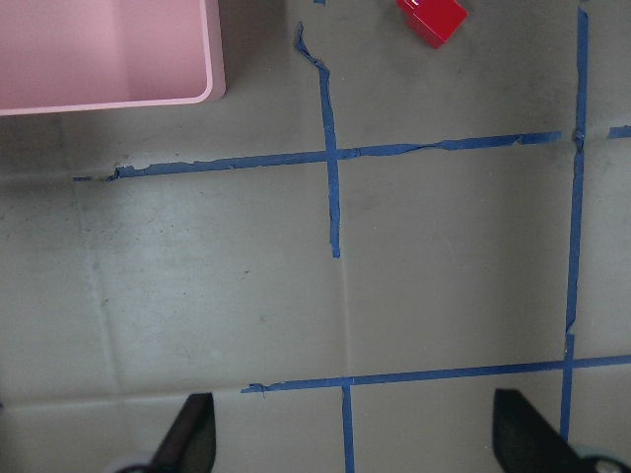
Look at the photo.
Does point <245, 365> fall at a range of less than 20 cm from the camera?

No

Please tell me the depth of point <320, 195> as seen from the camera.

Around 44.2 cm.

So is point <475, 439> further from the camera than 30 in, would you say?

No

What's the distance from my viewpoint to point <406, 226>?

About 44.9 cm from the camera.

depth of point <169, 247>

Approximately 45.2 cm.

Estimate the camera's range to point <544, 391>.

I'd estimate 49.1 cm.

